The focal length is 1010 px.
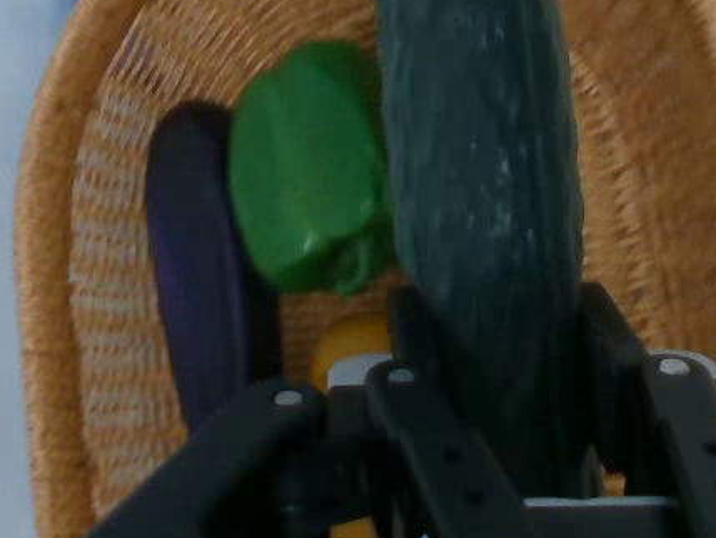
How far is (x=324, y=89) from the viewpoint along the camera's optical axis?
323 millimetres

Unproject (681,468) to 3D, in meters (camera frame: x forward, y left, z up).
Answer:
(0.116, -0.036, -0.022)

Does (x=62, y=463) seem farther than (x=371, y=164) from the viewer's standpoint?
Yes

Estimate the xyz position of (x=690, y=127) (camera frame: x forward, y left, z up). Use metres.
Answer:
(0.302, -0.098, 0.042)

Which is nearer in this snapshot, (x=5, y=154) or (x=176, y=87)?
(x=176, y=87)

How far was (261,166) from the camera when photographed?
33.6 centimetres

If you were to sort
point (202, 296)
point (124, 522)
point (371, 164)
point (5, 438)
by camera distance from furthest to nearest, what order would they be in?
point (5, 438) → point (202, 296) → point (371, 164) → point (124, 522)

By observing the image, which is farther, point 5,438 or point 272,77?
point 5,438

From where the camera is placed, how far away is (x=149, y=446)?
1.253 feet

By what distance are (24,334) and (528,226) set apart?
24.1cm

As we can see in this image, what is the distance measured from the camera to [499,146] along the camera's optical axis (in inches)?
6.64

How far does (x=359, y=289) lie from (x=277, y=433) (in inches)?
8.28

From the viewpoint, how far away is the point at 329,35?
1.252 ft

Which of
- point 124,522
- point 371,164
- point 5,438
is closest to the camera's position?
point 124,522

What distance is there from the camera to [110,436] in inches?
14.69

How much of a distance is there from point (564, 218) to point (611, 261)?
17.5 centimetres

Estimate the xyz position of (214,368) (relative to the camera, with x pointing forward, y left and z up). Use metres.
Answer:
(0.358, 0.051, -0.035)

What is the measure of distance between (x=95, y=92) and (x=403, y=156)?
22.6 centimetres

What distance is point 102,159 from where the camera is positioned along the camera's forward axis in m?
0.38

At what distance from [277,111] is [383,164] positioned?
0.04 m

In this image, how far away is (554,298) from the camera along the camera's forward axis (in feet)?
0.56

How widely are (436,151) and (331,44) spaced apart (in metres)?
0.17

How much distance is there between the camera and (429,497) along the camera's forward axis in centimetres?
11.2
